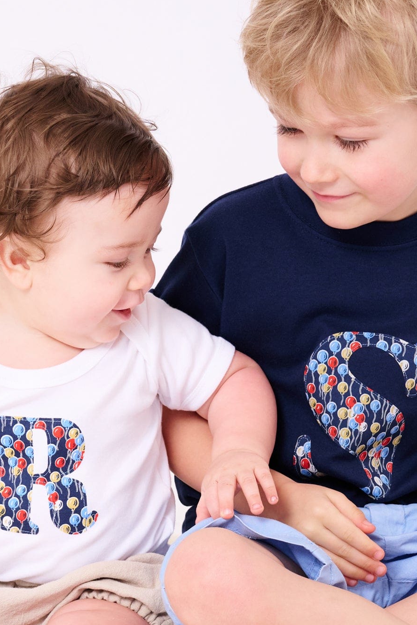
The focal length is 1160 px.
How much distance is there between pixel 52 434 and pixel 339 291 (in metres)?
0.34

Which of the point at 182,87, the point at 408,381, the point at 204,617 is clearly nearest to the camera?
the point at 204,617

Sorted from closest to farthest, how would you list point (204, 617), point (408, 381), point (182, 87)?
point (204, 617) → point (408, 381) → point (182, 87)

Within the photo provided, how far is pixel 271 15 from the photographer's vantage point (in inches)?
45.0

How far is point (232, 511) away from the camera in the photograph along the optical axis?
1116 millimetres

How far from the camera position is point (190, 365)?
1.26 meters

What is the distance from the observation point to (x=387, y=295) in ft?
4.12

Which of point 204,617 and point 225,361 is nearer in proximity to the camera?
point 204,617

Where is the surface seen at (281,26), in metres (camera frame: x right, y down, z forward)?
(0.07, -0.28, 1.12)

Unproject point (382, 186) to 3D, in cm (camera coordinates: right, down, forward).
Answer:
(17, -12, 115)

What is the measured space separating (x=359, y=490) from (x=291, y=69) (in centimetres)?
48

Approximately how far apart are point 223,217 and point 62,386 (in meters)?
0.28

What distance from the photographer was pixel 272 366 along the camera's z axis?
51.9 inches

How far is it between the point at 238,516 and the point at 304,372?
0.21 metres

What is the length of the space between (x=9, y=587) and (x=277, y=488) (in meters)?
0.30

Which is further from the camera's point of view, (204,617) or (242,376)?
(242,376)

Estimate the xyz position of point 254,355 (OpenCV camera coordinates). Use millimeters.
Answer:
(53, 50, 1327)

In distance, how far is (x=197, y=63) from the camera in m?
2.03

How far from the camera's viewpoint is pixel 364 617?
108cm

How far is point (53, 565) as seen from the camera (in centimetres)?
122

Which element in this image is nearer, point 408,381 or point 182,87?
point 408,381

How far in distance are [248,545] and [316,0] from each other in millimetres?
523

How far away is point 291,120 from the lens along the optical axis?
1.15 meters
